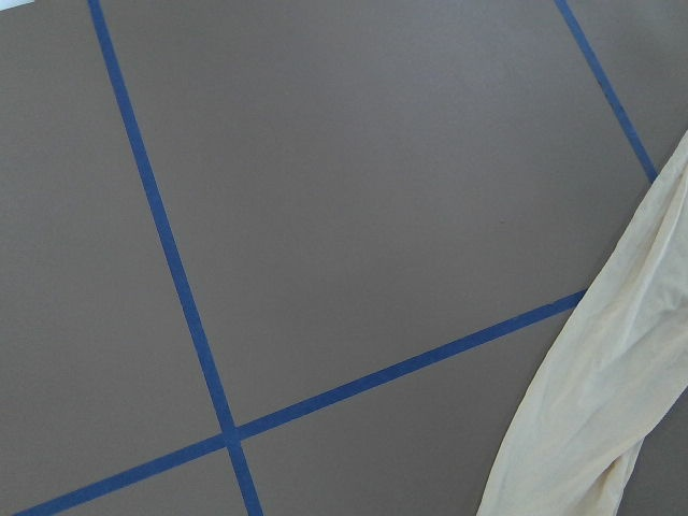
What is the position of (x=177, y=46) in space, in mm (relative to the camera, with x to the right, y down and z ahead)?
(-142, -183, 426)

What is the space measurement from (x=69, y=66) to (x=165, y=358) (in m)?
0.258

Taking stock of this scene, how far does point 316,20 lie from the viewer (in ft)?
1.444

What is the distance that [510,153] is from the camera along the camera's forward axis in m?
0.425

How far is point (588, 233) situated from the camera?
414 mm

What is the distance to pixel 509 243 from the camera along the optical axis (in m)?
0.408

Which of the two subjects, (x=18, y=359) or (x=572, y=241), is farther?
(x=572, y=241)

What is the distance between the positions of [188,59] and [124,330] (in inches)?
9.08

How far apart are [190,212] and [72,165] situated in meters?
0.102

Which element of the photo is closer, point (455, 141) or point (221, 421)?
point (221, 421)

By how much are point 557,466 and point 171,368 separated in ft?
0.963

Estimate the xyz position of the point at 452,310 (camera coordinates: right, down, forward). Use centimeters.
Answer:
(8.4, 3.9, 39.3)

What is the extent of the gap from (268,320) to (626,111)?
1.184 feet

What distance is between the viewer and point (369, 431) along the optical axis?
14.54 inches

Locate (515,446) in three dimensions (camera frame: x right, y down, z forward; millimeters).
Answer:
(126, 137, 368)

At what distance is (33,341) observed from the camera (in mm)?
367

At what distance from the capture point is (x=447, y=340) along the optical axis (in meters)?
0.388

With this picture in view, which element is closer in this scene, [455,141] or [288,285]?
[288,285]

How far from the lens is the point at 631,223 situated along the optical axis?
1.360 ft

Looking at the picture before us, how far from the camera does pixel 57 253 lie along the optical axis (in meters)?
0.382

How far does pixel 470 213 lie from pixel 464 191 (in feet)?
0.062
